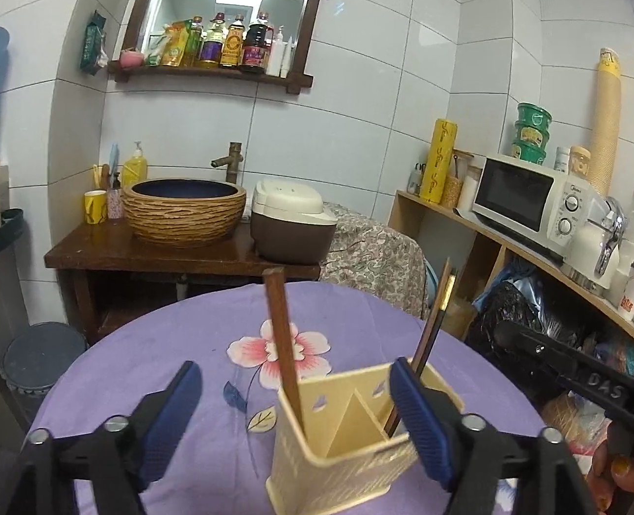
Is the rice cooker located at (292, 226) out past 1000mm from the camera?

no

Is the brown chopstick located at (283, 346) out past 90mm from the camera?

yes

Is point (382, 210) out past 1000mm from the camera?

yes

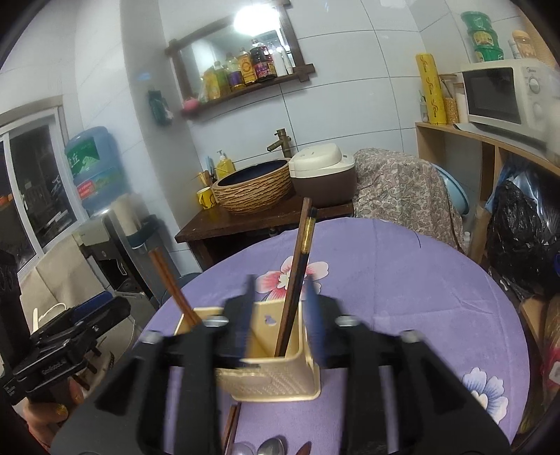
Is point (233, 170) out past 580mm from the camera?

yes

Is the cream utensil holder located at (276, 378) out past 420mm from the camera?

no

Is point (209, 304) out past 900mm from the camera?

no

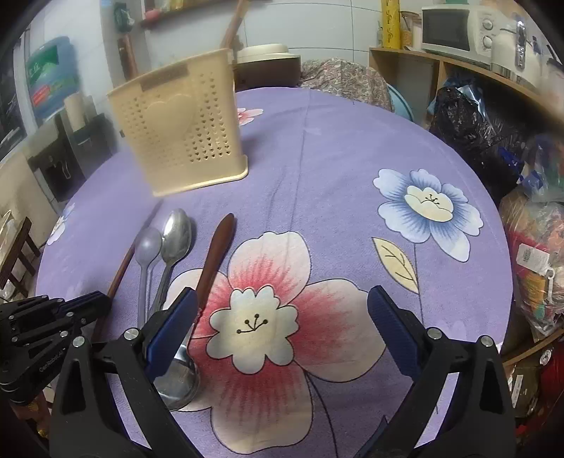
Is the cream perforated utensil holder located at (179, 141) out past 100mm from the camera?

yes

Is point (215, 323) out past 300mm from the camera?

no

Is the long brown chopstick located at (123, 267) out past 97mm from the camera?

yes

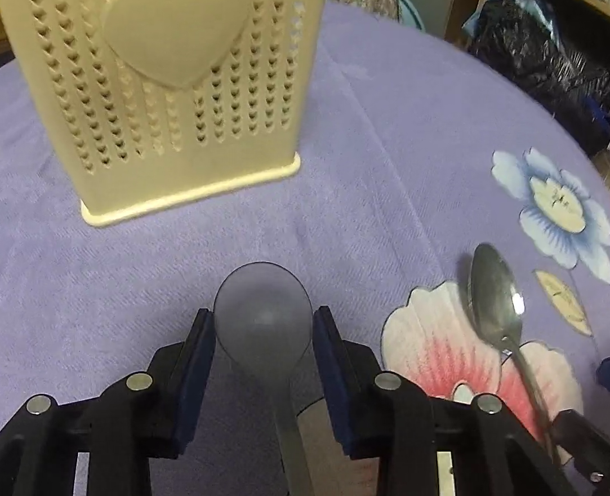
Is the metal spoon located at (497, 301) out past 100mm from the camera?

yes

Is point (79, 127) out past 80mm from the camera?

yes

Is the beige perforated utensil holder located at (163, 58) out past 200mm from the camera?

no

